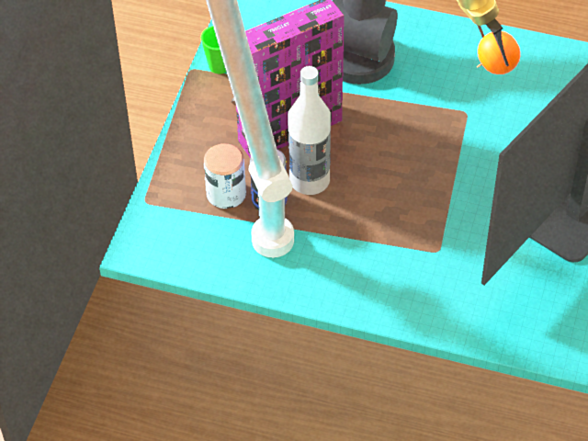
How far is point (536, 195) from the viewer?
278.5cm

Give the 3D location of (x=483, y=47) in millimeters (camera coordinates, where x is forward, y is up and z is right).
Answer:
(2770, 298, 326)

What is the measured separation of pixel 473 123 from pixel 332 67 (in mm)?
325

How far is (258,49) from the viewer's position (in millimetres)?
2866

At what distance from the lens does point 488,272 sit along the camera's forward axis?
280.2 centimetres

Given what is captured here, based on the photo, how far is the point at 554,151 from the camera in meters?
2.735

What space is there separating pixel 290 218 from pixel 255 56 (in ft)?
1.070

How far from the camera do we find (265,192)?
2798 mm

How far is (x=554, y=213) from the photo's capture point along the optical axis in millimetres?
2997

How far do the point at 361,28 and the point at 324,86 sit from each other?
0.160 m

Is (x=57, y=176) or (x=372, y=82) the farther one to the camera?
(x=57, y=176)

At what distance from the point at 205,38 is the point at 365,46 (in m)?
0.321

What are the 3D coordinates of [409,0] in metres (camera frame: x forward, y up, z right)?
(4.556, 0.622, 0.326)

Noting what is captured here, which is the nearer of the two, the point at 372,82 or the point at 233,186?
the point at 233,186

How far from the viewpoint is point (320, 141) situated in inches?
115.07

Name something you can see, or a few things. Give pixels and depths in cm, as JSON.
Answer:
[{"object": "bottle", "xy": [310, 138], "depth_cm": 290.8}]

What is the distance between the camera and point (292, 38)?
2.885m

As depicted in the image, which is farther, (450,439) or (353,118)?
(450,439)
